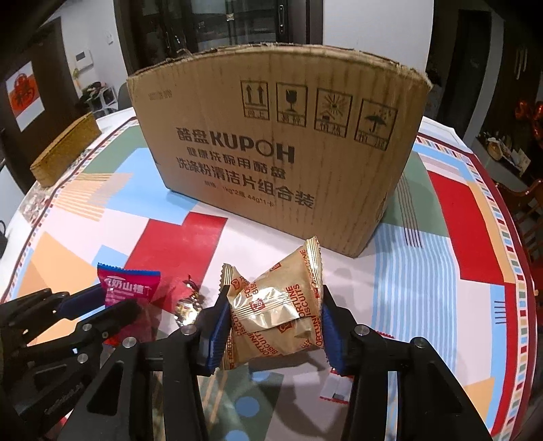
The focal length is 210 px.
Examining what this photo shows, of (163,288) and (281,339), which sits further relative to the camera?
(163,288)

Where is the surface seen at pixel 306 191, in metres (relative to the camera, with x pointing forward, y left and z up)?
(0.137, -0.021, 0.028)

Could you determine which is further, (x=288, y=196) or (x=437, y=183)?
(x=437, y=183)

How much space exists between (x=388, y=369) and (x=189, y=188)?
22.5 cm

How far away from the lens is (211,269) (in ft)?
0.583

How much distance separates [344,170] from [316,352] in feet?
0.415

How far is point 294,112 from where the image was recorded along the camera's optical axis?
95mm

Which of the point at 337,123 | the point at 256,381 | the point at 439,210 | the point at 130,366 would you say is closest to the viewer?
the point at 130,366

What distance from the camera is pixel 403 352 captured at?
0.204 feet

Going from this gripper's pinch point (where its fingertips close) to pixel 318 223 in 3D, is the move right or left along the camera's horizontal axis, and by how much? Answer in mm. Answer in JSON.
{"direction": "right", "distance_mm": 32}

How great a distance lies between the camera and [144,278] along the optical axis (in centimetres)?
14.1

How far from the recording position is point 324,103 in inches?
3.30

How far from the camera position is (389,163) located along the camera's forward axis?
92 mm

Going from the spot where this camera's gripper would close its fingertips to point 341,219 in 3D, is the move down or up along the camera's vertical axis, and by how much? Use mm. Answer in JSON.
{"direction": "up", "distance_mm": 46}

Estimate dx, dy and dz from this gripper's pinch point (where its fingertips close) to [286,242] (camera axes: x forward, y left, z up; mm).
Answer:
(60, -10, 29)

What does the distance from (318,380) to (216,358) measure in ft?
0.311

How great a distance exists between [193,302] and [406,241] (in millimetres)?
206

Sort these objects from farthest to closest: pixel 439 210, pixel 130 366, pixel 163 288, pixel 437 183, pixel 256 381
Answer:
pixel 437 183 → pixel 439 210 → pixel 163 288 → pixel 256 381 → pixel 130 366

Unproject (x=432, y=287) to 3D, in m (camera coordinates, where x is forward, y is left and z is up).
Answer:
(0.154, -0.152, -0.051)

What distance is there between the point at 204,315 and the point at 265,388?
85 millimetres

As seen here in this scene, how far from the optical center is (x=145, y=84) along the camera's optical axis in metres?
0.113

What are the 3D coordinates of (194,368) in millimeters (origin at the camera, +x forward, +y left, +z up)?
(61, 29, -49)

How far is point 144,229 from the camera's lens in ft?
0.676

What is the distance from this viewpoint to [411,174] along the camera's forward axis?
24.8cm

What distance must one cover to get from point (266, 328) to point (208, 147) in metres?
0.131

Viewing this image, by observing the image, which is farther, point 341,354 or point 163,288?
point 163,288

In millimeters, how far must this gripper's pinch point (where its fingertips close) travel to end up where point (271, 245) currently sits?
65
